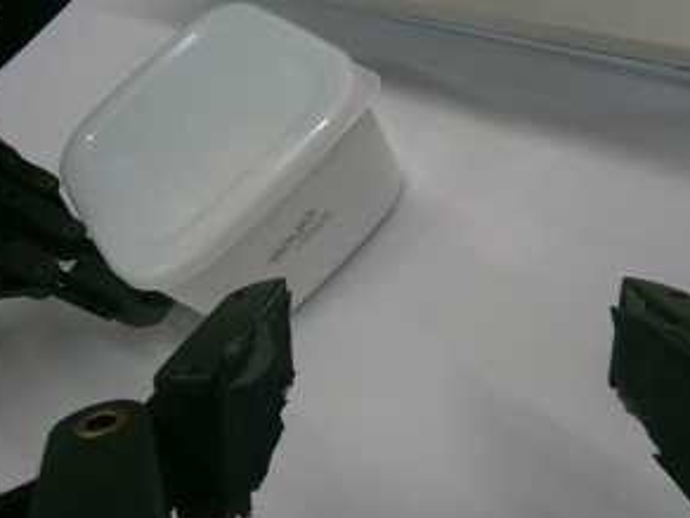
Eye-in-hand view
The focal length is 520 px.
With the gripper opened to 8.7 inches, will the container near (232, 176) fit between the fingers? Yes
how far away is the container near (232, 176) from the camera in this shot Depth: 17.6 centimetres.
